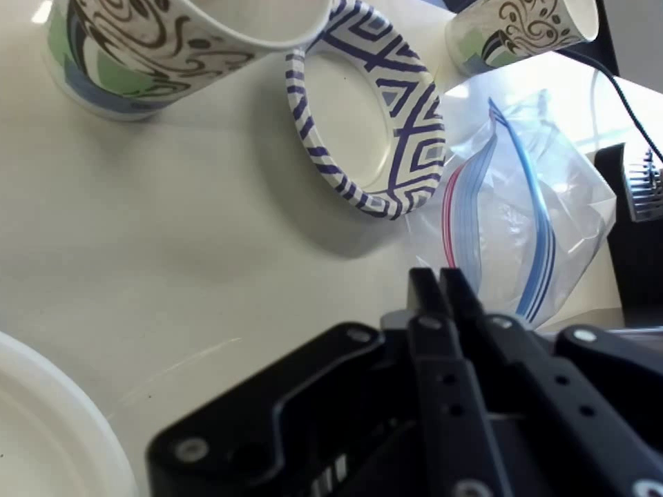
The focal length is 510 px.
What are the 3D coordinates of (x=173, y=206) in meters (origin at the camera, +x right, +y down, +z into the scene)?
(-0.082, -0.022, 0.264)

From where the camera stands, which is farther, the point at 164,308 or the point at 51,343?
the point at 164,308

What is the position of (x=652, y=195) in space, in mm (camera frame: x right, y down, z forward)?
(506, -85, 790)

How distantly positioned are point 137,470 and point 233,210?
0.218 meters

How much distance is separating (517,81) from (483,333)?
53.9 centimetres

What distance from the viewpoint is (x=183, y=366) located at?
0.254 metres

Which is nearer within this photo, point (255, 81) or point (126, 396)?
point (126, 396)

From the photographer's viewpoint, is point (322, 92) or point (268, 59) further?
point (322, 92)

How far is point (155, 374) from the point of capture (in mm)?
245

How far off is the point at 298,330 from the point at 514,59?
342 mm

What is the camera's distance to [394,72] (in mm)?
386

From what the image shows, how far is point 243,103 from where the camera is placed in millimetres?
305

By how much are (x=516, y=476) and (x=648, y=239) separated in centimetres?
73.3

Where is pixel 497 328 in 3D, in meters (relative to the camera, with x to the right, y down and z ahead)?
(0.041, 0.020, 0.124)

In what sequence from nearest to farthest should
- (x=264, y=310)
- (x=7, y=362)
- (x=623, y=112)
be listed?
(x=7, y=362), (x=264, y=310), (x=623, y=112)

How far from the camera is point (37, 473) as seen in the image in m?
0.198

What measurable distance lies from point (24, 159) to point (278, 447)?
19.5 cm

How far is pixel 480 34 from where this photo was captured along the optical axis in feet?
1.528

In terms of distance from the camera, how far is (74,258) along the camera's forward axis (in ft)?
0.750

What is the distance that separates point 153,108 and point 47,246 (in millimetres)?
79

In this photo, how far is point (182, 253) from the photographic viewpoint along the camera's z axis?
10.40 inches

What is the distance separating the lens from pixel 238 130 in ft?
0.984

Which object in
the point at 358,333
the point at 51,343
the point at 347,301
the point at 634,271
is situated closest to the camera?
the point at 358,333
